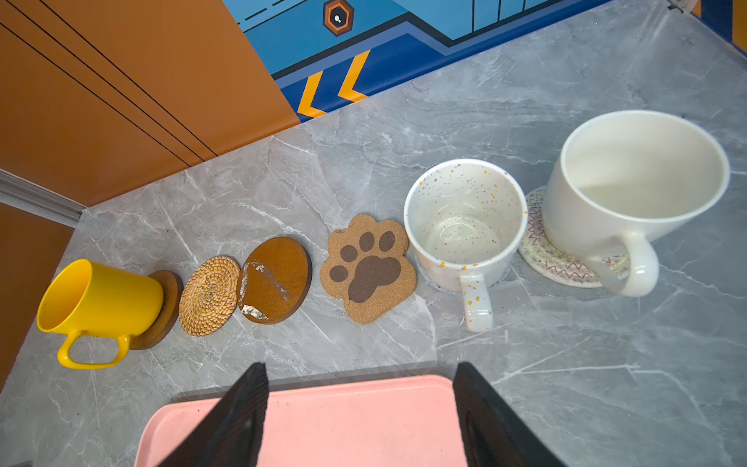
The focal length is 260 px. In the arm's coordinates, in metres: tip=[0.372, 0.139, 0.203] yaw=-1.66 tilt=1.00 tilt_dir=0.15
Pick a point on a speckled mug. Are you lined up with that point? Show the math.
Speckled mug: at (465, 203)
Going straight down, the gripper lands at: (428, 374)
Offset right in the image ≈ 0.058 m
Offset up in the image ≈ 0.144 m
Image right, in the arm's axes = (cos(yaw), sin(yaw)) = (cos(-1.66), sin(-1.66)) = (-0.089, -0.996)
Image up, in the arm's axes = (-sin(yaw), cos(yaw)) = (0.996, -0.089)
Move = offset right × image right + offset up × image up = 0.058 × (-0.089, -0.996) + 0.144 × (0.996, -0.089) = (0.138, -0.071) m
New position = tip + move = (0.372, 0.139) + (0.138, -0.071) = (0.510, 0.068) m
Length of the move = √(0.138² + (-0.071)²) = 0.155 m
Lined up (within 0.02 m)? 0.155 ≥ 0.02, so no
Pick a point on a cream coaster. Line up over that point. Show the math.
Cream coaster: at (556, 265)
Going straight down, the gripper lands at: (428, 374)
Offset right in the image ≈ 0.130 m
Offset up in the image ≈ 0.085 m
Image right, in the arm's axes = (cos(yaw), sin(yaw)) = (cos(-1.66), sin(-1.66)) = (-0.089, -0.996)
Image up, in the arm's axes = (-sin(yaw), cos(yaw)) = (0.996, -0.089)
Move = offset right × image right + offset up × image up = 0.130 × (-0.089, -0.996) + 0.085 × (0.996, -0.089) = (0.073, -0.137) m
New position = tip + move = (0.372, 0.139) + (0.073, -0.137) = (0.445, 0.002) m
Length of the move = √(0.073² + (-0.137)²) = 0.155 m
Lined up before the move (within 0.02 m)? 0.155 ≥ 0.02, so no
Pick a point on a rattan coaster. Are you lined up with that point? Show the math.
Rattan coaster: at (208, 297)
Going straight down, the gripper lands at: (428, 374)
Offset right in the image ≈ -0.300 m
Offset up in the image ≈ 0.095 m
Image right, in the arm's axes = (cos(yaw), sin(yaw)) = (cos(-1.66), sin(-1.66)) = (-0.089, -0.996)
Image up, in the arm's axes = (-sin(yaw), cos(yaw)) = (0.996, -0.089)
Move = offset right × image right + offset up × image up = -0.300 × (-0.089, -0.996) + 0.095 × (0.996, -0.089) = (0.121, 0.290) m
New position = tip + move = (0.372, 0.139) + (0.121, 0.290) = (0.493, 0.429) m
Length of the move = √(0.121² + 0.290²) = 0.314 m
Lined up (within 0.02 m)? 0.314 ≥ 0.02, so no
